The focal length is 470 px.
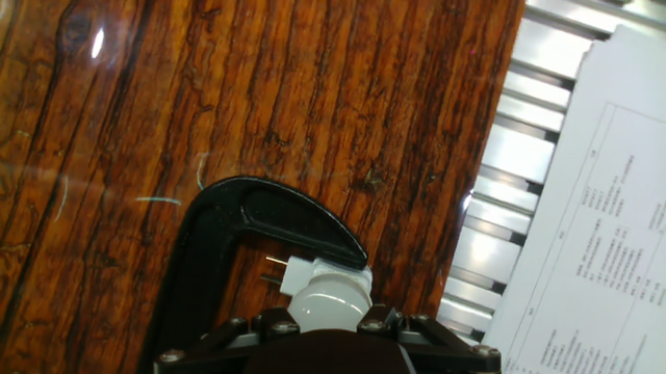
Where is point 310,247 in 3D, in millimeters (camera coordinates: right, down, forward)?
(-18, 47, 339)

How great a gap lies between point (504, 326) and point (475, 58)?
20.0 cm

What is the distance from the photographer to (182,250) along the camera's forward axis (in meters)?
0.349

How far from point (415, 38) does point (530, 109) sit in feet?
0.323

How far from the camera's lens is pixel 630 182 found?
34.4cm

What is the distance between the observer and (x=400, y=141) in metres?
0.349

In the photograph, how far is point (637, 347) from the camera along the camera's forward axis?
349mm

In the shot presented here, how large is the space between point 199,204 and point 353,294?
155 millimetres

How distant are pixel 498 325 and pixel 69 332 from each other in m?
0.329

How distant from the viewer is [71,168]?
0.359m

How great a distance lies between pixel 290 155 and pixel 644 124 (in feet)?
0.848

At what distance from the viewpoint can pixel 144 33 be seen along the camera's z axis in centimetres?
35.2

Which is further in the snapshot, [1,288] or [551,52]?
[1,288]

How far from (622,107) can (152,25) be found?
0.349m

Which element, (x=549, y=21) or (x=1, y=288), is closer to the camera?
(x=549, y=21)

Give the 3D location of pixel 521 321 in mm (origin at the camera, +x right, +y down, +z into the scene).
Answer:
(138, 103, 352)

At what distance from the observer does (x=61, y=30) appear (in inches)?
13.92

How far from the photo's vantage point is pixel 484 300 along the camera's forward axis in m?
0.354

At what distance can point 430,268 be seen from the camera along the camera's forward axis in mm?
353

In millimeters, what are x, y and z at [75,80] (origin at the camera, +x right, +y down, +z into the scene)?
(-196, -77, 355)
